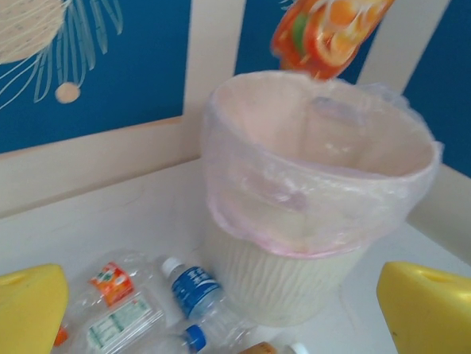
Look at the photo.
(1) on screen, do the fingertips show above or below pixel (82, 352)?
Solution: above
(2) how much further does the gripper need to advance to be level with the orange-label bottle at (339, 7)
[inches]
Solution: 6.0
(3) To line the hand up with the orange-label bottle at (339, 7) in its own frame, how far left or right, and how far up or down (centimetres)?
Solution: right 7.5 / up 7.5
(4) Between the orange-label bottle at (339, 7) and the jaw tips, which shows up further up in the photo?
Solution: the orange-label bottle at (339, 7)
